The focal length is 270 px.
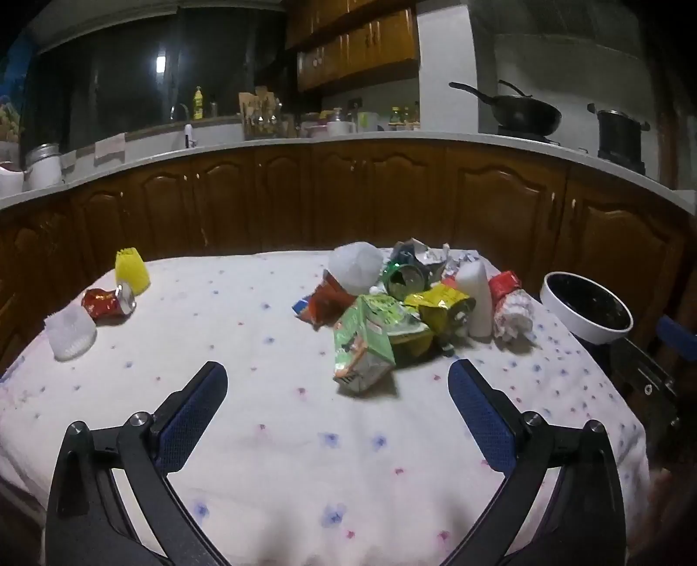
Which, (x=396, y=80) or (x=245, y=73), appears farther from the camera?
(x=245, y=73)

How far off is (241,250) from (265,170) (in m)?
0.486

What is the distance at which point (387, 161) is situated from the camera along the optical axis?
1067mm

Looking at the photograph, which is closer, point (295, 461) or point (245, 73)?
point (295, 461)

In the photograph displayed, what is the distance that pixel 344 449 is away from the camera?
0.175 meters

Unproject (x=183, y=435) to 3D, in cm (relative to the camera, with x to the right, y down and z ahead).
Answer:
(-5.0, 4.8, 6.7)

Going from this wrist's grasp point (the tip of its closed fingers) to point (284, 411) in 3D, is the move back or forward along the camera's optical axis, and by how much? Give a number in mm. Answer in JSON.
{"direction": "forward", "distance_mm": 78}

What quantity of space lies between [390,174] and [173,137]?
1.478 metres

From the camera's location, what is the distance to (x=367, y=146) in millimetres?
1128

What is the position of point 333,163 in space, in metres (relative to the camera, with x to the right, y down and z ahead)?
(-0.016, -0.668, 1.362)

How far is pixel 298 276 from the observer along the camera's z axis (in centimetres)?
43.8

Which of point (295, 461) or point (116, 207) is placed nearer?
point (295, 461)

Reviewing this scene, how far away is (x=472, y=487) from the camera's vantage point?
5.23 inches

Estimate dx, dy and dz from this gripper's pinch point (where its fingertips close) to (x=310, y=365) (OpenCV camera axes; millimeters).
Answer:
(-25, 44, 129)

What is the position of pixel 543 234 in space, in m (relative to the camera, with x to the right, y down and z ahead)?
(0.639, -0.162, 0.638)

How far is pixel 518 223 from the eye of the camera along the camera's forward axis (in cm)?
70.2

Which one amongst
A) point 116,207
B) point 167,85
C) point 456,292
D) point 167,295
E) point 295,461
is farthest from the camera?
point 167,85

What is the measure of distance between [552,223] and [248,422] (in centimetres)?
88.5

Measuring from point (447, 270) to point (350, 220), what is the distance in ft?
3.669

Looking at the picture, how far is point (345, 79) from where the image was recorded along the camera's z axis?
1482mm

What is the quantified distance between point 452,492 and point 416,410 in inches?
3.24

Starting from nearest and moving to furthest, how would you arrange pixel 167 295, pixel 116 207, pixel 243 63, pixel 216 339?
pixel 216 339
pixel 167 295
pixel 116 207
pixel 243 63

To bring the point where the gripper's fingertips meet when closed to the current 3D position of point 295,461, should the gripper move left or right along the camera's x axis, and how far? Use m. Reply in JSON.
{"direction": "left", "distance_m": 0.030}

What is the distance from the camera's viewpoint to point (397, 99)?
1.466 meters

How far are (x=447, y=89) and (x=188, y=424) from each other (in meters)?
1.462

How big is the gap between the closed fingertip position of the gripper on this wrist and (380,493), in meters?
0.111

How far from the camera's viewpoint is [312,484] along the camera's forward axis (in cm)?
14.9
